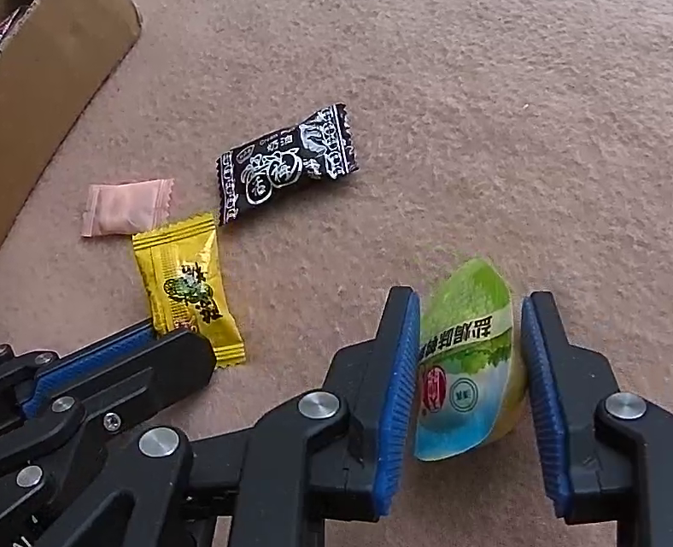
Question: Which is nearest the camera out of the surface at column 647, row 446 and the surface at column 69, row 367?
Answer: Pretty sure it's the surface at column 647, row 446.

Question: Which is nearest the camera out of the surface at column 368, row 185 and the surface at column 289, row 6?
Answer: Pretty sure it's the surface at column 368, row 185.

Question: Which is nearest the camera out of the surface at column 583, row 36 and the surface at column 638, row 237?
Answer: Pretty sure it's the surface at column 638, row 237.

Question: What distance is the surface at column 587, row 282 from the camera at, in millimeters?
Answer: It's about 118 mm away.

